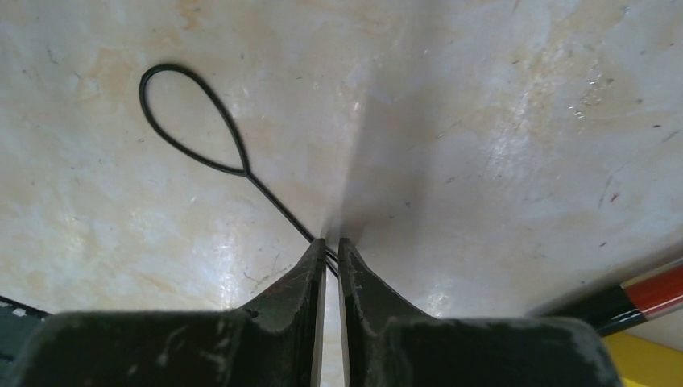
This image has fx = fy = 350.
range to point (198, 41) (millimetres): 126
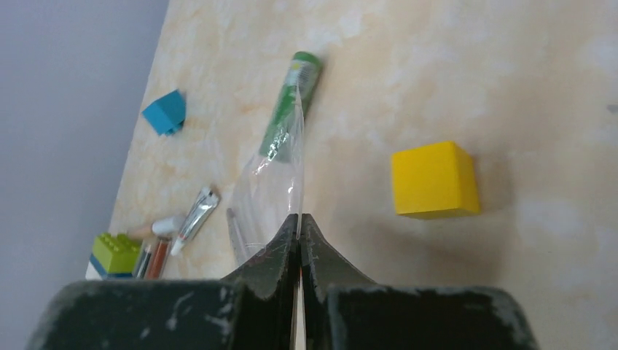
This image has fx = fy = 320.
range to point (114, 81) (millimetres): 436
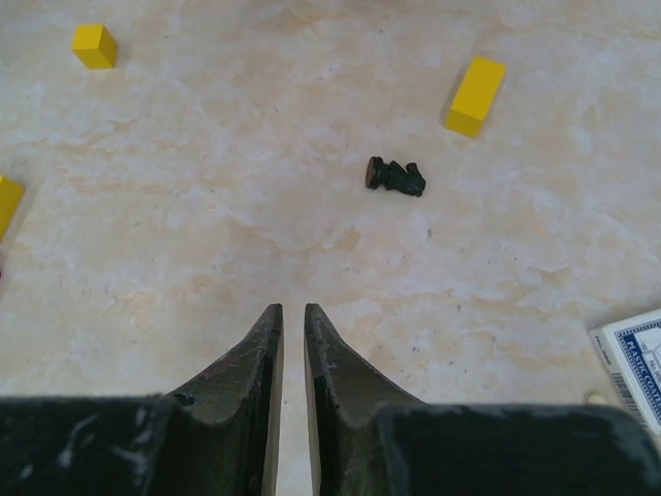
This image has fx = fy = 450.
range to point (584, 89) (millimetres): 351
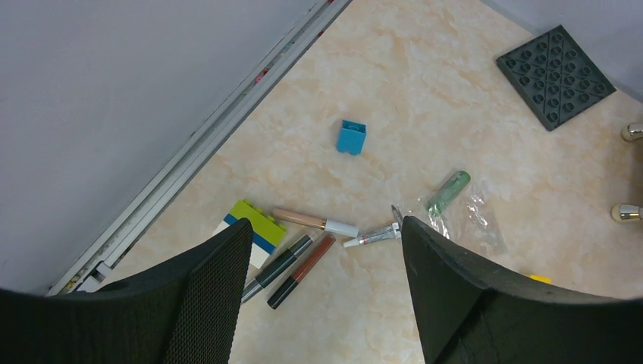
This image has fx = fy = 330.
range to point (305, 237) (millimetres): 376
